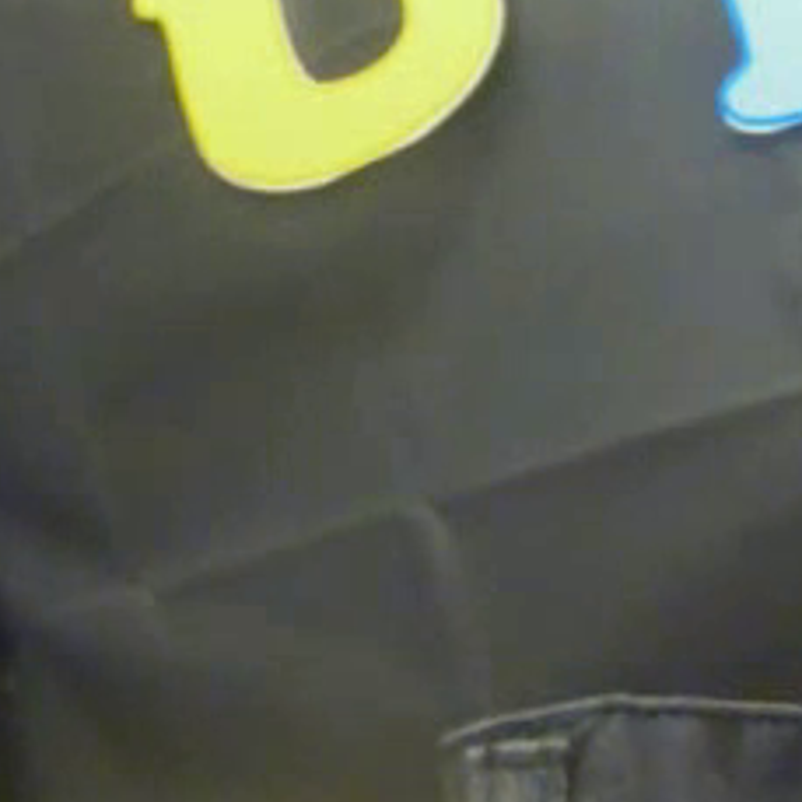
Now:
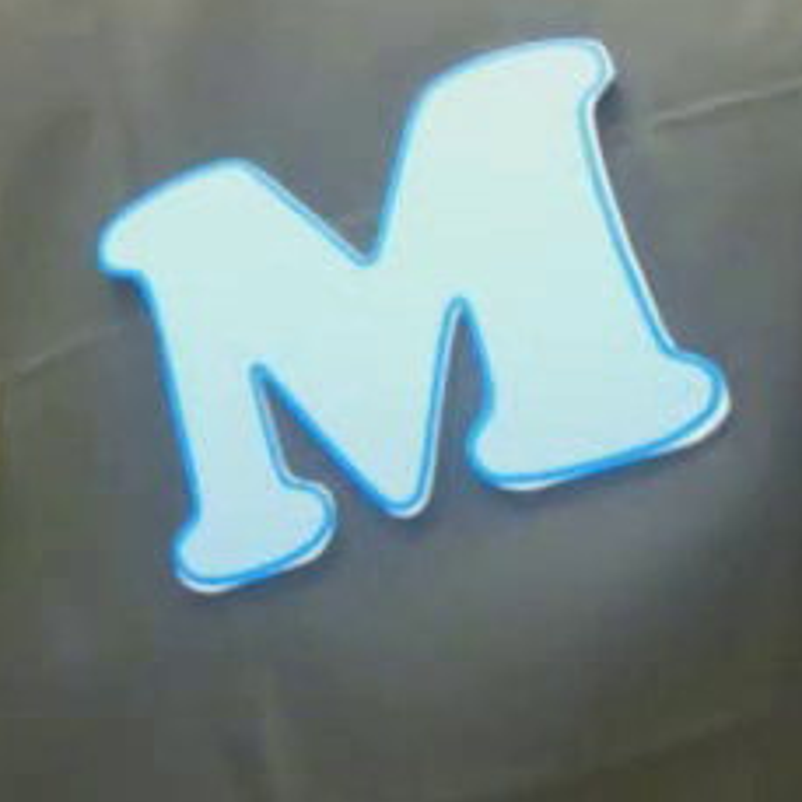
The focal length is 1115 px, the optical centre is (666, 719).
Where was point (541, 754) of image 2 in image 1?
out of view
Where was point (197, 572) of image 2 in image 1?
[747, 114]
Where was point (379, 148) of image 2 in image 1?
out of view
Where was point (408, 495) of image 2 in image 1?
out of view
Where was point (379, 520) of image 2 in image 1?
out of view
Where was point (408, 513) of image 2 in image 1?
out of view
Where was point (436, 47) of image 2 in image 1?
out of view
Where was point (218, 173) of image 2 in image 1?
out of view
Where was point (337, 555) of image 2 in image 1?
out of view
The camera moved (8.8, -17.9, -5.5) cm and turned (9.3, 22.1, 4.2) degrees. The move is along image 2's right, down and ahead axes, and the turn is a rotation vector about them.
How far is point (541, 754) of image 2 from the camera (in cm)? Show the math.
Match in image 1: out of view, so can't triangulate
Depth by eye: about 61.5 cm
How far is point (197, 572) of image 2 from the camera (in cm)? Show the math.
Match in image 1: (747, 114)
Lens distortion: too large to triangulate
Depth by eye: about 60.3 cm
